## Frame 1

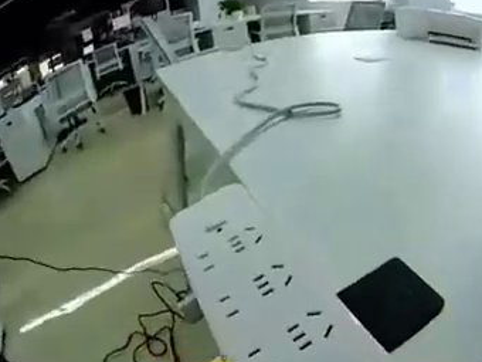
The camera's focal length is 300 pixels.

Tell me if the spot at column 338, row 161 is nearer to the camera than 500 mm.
yes
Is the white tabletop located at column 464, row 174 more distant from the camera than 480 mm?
no
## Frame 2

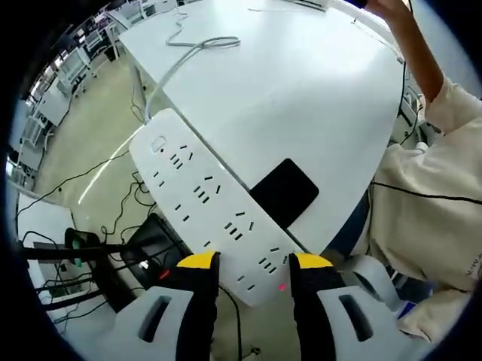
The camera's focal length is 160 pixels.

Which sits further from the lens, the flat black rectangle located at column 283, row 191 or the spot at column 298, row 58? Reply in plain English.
The spot at column 298, row 58 sits farther back.
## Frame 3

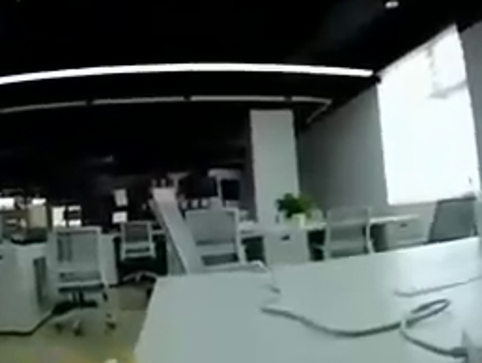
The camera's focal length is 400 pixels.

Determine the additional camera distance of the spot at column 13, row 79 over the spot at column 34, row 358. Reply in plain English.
It's 1435 mm deeper.
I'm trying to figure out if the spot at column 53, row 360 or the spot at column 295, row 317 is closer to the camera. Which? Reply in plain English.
The spot at column 295, row 317 sits closer.
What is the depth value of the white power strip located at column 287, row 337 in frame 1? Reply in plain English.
Close to 140 mm.
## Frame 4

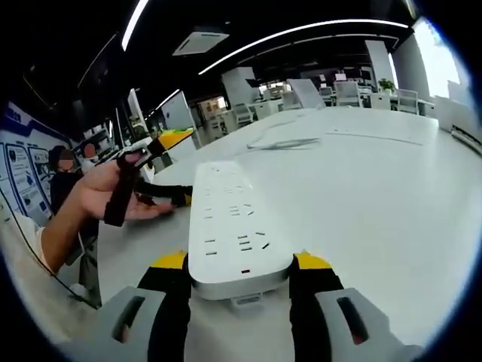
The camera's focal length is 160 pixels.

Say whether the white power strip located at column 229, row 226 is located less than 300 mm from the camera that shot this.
yes
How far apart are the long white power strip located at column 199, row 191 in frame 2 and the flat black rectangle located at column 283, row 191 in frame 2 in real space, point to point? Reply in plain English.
~78 mm
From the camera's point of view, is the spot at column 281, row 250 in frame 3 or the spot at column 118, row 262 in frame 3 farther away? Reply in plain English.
the spot at column 118, row 262 in frame 3
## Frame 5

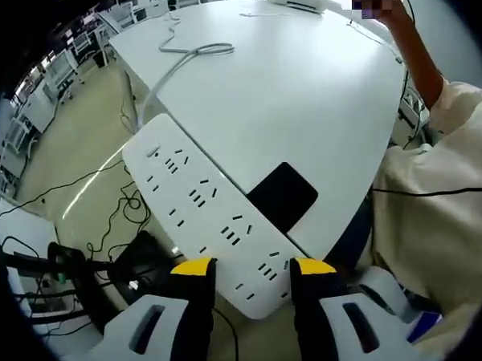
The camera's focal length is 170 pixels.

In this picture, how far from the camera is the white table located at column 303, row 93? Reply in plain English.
It's about 212 mm away.
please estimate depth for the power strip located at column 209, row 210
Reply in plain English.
That's 136 mm.
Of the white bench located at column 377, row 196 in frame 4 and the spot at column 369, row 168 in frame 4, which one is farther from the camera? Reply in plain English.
Probably the spot at column 369, row 168 in frame 4.
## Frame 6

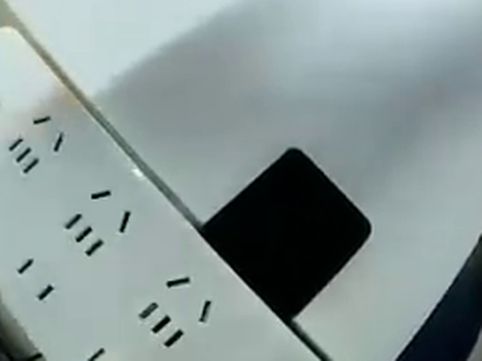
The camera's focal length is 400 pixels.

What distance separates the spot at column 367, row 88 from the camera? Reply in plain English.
It's 186 mm away.
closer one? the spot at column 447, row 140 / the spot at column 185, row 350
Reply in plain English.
That's the spot at column 185, row 350.
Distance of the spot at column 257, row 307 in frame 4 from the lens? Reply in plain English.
Roughly 90 mm.
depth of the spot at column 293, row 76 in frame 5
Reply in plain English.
Somewhere near 227 mm.
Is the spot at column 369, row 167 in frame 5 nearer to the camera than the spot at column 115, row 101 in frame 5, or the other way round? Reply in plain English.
I'd say the spot at column 369, row 167 in frame 5.
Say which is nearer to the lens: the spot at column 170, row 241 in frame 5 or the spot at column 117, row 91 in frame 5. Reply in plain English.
The spot at column 170, row 241 in frame 5 is nearer.
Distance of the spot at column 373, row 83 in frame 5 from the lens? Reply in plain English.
260 mm.
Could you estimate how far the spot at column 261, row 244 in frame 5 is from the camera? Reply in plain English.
Around 126 mm.
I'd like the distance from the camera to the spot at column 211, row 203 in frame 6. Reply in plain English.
Approximately 153 mm.
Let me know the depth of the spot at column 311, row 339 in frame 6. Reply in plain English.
That's 142 mm.
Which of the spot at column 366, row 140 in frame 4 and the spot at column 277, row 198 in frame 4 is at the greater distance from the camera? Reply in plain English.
Looks like the spot at column 366, row 140 in frame 4.
